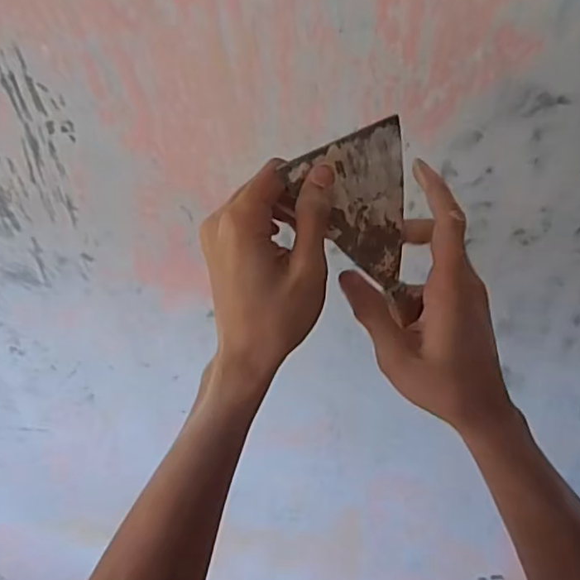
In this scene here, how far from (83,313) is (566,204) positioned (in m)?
0.56

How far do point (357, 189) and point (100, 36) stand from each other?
0.973ft

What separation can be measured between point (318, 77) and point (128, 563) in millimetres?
406

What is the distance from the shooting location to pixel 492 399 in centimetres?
33.6

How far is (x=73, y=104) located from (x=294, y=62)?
20.8 centimetres

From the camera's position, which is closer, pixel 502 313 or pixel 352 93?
pixel 352 93

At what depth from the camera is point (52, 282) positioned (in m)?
0.71

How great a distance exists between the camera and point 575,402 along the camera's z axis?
74.8 cm

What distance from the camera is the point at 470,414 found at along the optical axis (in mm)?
340

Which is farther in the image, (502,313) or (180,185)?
(502,313)

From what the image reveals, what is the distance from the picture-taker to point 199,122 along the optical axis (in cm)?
56.3

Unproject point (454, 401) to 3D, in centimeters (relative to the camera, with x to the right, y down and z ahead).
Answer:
(9.7, 6.6, 34.0)

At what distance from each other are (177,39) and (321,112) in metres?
0.14

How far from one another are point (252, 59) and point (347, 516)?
76.8cm

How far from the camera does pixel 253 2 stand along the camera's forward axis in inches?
19.39

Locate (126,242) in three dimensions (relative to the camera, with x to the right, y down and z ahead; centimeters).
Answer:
(-17.4, -4.9, 65.3)

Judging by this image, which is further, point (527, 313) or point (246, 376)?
point (527, 313)

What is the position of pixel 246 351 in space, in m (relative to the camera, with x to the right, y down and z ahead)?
(-0.023, 0.035, 0.330)

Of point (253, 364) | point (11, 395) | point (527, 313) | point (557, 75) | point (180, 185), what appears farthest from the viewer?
point (11, 395)

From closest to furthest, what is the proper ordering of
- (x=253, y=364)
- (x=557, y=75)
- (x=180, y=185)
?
1. (x=253, y=364)
2. (x=557, y=75)
3. (x=180, y=185)

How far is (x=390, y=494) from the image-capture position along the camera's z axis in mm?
938

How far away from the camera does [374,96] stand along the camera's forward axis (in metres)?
0.53

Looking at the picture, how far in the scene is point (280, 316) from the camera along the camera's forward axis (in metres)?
0.32
